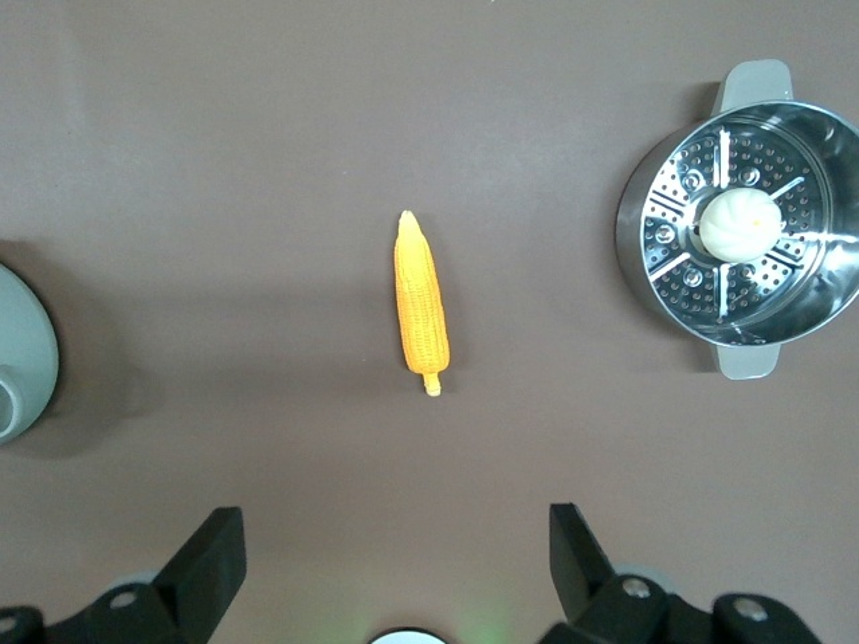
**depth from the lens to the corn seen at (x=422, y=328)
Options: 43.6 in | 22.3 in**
22.3 in

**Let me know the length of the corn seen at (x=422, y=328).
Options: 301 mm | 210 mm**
210 mm

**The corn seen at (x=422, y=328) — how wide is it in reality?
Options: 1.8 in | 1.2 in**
1.8 in

